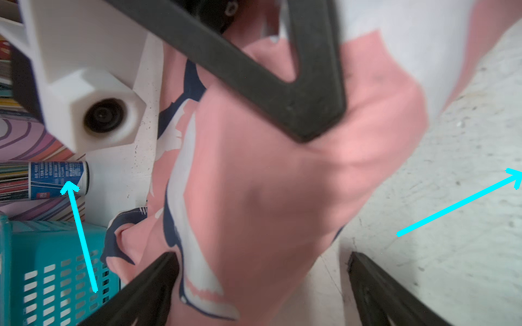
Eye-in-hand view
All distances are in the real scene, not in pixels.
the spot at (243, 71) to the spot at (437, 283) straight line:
0.123 meters
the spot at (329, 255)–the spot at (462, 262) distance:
0.059 meters
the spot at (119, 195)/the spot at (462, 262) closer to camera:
The spot at (462, 262)
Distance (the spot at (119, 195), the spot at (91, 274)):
0.100 meters
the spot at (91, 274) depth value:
0.240 meters
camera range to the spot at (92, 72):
0.088 meters
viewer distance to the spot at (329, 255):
0.112 meters
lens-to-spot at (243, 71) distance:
0.054 meters
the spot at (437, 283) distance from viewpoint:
0.086 meters
